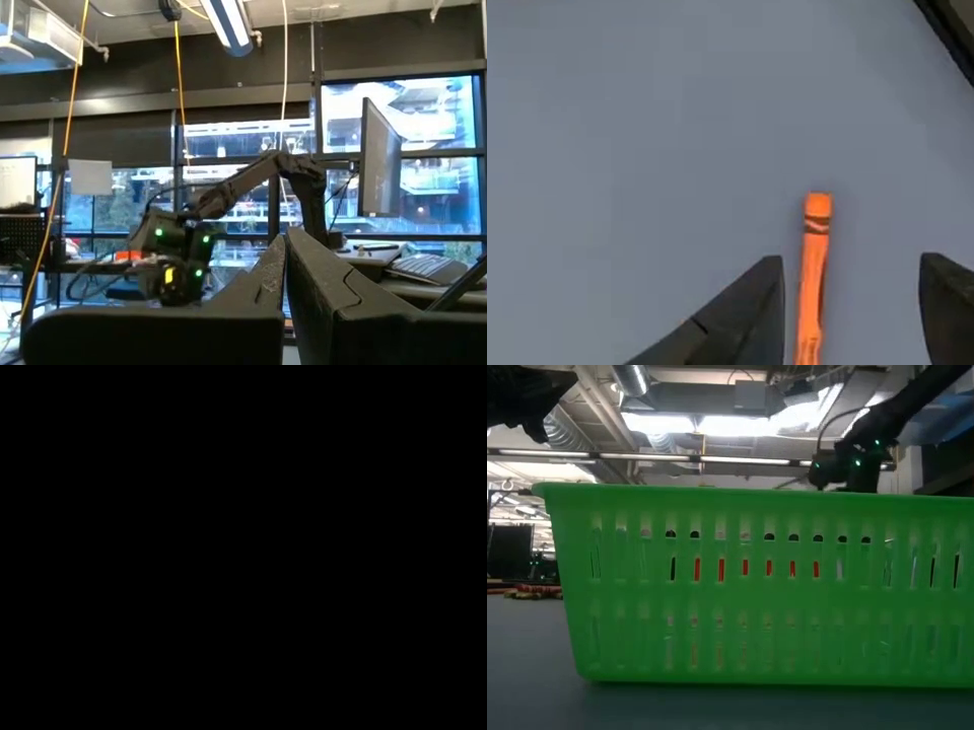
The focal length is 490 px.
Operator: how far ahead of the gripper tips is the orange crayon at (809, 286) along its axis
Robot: approx. 54 millimeters
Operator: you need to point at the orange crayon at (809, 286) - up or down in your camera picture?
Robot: down
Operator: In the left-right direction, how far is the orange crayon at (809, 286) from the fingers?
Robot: left 8 millimeters
